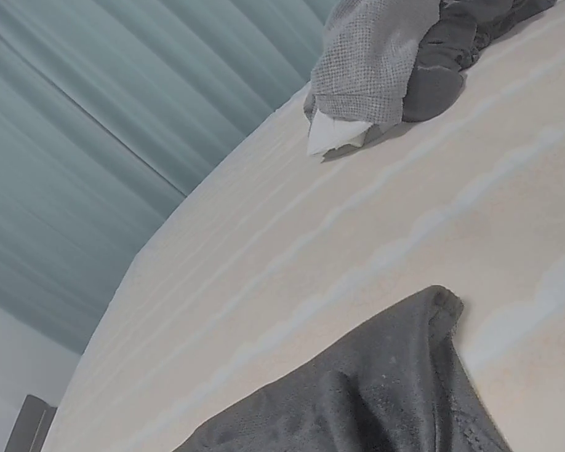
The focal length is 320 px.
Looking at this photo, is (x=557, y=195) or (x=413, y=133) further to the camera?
(x=413, y=133)

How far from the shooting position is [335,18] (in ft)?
1.088

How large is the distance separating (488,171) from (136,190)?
170.0 centimetres

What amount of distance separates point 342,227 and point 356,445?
0.498 feet

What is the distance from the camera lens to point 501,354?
84 millimetres

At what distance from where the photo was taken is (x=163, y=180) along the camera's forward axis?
160.2 cm

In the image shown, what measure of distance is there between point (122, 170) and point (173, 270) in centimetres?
124.0

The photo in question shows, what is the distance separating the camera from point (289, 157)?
0.474 metres

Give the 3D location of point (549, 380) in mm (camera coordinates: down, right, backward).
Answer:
(43, 79, -66)

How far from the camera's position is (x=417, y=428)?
0.079 meters

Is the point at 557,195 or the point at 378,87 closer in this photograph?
the point at 557,195

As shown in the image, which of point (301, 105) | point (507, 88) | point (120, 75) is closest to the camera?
point (507, 88)

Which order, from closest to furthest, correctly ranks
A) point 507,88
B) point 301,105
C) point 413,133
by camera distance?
point 507,88 < point 413,133 < point 301,105

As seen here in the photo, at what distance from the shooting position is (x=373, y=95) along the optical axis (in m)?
0.242

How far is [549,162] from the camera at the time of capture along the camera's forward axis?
12.4 centimetres

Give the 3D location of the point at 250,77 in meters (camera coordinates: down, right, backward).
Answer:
(-0.644, -0.149, -1.398)

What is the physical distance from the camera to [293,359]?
162 mm

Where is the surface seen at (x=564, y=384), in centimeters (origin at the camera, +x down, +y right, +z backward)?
(4.2, 8.1, -6.2)

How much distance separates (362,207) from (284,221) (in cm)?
10.3

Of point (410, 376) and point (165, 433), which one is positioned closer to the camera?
point (410, 376)

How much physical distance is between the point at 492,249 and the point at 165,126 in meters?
1.581

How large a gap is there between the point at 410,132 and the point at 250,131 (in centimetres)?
131.5

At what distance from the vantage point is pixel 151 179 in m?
1.598
